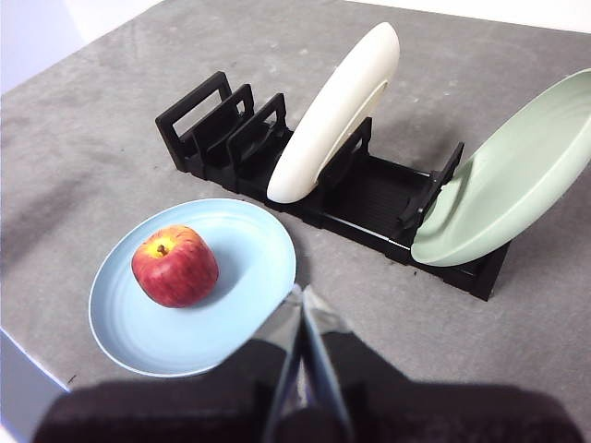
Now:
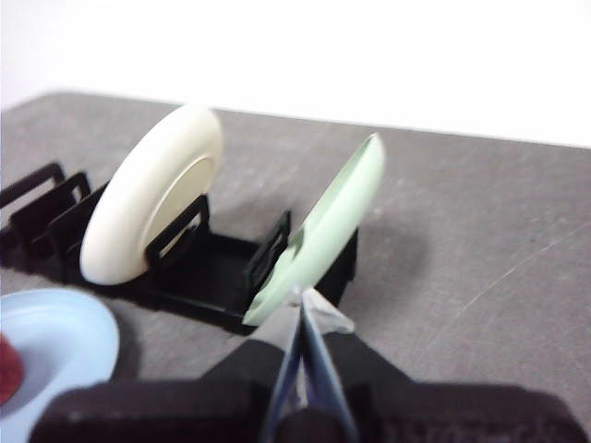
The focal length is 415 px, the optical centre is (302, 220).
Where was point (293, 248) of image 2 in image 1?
[459, 180]
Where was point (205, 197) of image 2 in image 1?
[370, 119]
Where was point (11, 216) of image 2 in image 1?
[192, 128]
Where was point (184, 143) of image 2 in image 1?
[373, 71]
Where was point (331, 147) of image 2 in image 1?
[499, 55]
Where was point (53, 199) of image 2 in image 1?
[223, 111]
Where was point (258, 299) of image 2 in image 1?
[420, 233]
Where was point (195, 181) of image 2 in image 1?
[369, 106]
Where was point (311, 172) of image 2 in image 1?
[474, 87]
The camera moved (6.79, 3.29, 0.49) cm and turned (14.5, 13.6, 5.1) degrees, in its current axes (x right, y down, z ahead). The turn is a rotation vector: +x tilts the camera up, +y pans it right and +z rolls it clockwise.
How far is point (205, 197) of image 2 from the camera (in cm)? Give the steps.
In image 1: (370, 119)
Lens distortion: small
Corrected for the turn = (370, 119) rotated by (-14.5, -13.6, -5.1) degrees = (266, 226)
Disparity in x = 266 − 205 = 61 px
Pixels from centre = 266 − 302 = -36 px
Depth = (focal length × move right − pixels from centre × move ahead) / disparity = (415 × 6.79 − (-36) × 0.49) / 61 = (2817.85 − (-17.64)) / 61 = 2835.49 / 61 = 46.5 cm
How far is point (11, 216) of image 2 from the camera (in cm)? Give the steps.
In image 1: (192, 128)
Lens distortion: small
Corrected for the turn = (192, 128) rotated by (-14.5, -13.6, -5.1) degrees = (77, 247)
Disparity in x = 77 − 11 = 66 px
Pixels from centre = 77 − 302 = -225 px
Depth = (focal length × move right − pixels from centre × move ahead) / disparity = (415 × 6.79 − (-225) × 0.49) / 66 = (2817.85 − (-110.25)) / 66 = 2928.1 / 66 = 44.4 cm
